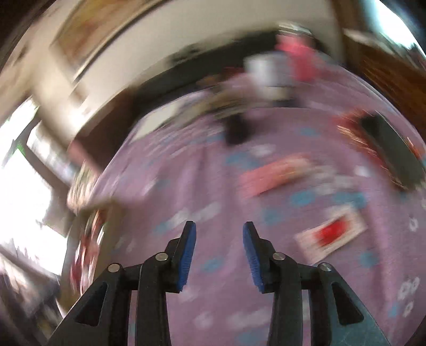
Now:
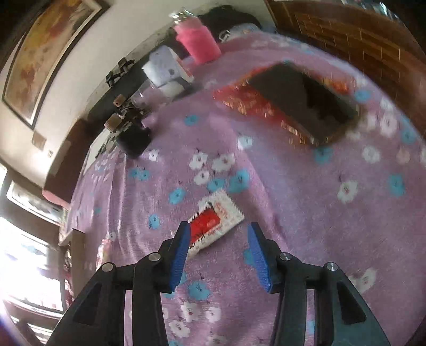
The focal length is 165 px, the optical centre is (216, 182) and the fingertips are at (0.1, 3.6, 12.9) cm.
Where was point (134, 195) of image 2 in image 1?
[230, 182]
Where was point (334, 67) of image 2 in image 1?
[413, 134]
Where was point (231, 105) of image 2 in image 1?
[345, 135]
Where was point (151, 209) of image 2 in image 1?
[257, 202]
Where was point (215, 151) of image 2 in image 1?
[335, 170]
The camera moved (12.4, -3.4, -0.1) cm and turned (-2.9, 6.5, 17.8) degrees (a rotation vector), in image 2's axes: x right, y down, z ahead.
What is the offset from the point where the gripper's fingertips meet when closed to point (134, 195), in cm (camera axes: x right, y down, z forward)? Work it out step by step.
Match in image 1: (230, 182)
Lens distortion: too large to triangulate
Estimated depth: about 23.5 cm
Right of the camera: about -13.0 cm
Down from the camera: about 2.0 cm
Offset = (right, down, depth) - fingertips = (-13.0, 2.0, 23.5) - (0.1, 3.6, 12.9) = (-13.1, -1.6, 10.6) cm
Would closing now pinch that exact spot? no
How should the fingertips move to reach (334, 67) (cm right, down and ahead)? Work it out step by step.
Match in image 1: (413, 134)
Lens distortion: too large to triangulate
Estimated depth: about 13.8 cm
Right of the camera: about 16.1 cm
Down from the camera: about -15.8 cm
Offset = (right, down, depth) - fingertips = (16.1, -15.8, 13.8) - (0.1, 3.6, 12.9) = (16.0, -19.4, 0.9) cm
Would closing now pinch that exact spot? no
